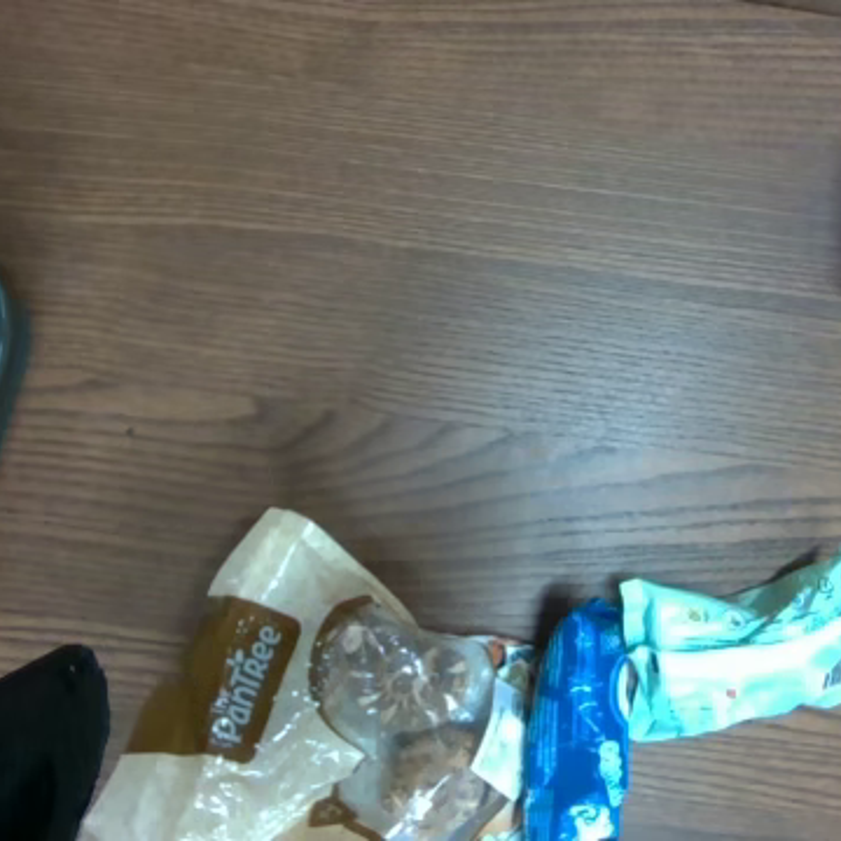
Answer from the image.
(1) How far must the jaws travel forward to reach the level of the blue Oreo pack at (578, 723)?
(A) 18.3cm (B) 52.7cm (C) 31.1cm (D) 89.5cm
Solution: A
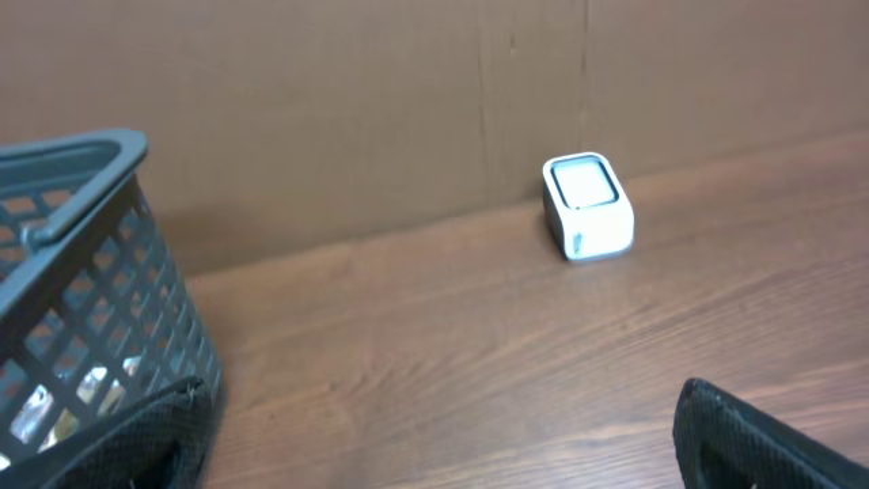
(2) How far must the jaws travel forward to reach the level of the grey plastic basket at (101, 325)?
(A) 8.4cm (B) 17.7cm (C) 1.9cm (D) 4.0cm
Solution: B
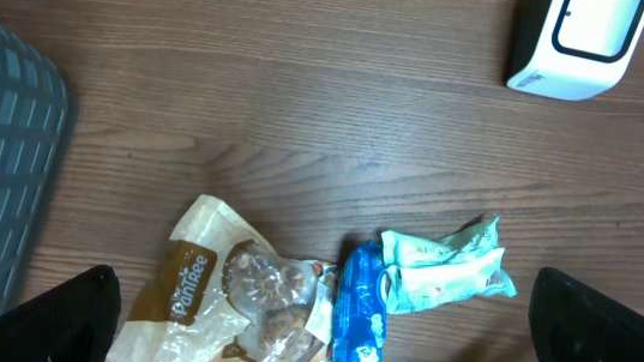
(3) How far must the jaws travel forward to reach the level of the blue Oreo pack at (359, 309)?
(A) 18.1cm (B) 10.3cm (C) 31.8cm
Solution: A
